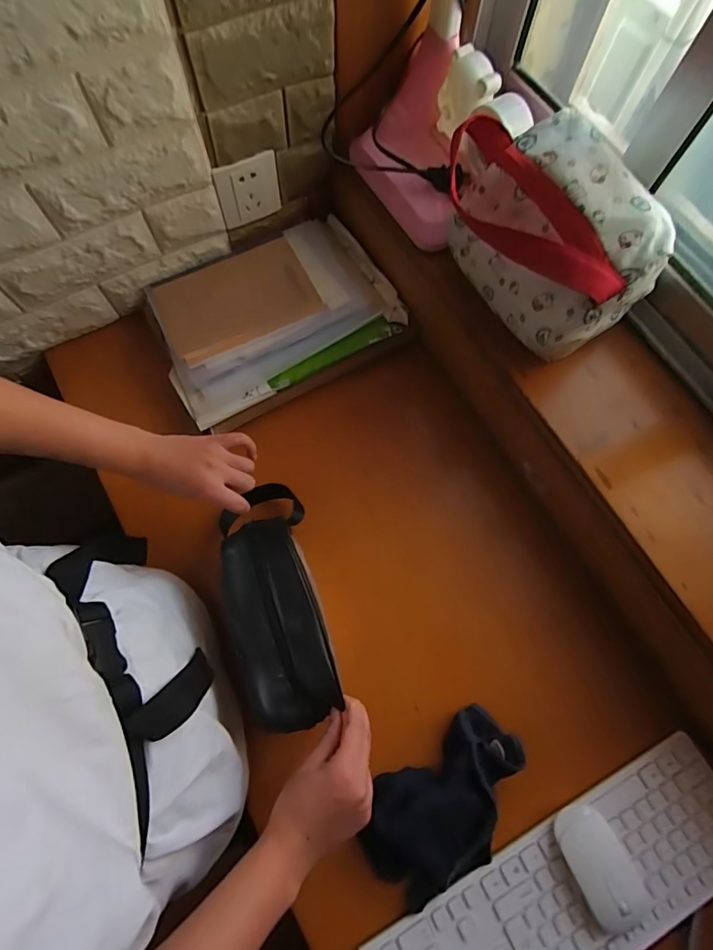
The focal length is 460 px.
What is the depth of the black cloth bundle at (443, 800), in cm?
49.3
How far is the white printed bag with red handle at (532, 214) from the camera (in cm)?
48.2
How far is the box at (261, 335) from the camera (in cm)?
65.9
